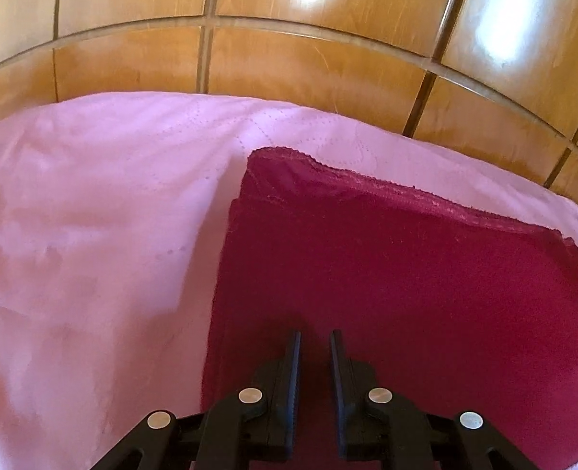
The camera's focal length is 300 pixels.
* **the dark red folded garment @ (411, 282) camera distance:** 0.170m
* **viewer distance to the pink bedspread @ (75, 233):** 0.198m
* **the dark red folded garment @ (411, 282) to the wooden panelled wardrobe @ (315, 42) dist:** 0.446m
* **depth of the wooden panelled wardrobe @ (315, 42):** 0.431m
* **distance camera to the spot at (339, 267):** 0.171m
* **spatial distance the spot at (273, 90) to the pink bedspread @ (75, 233):** 0.422m
* **depth at the spot at (273, 90):** 0.499m
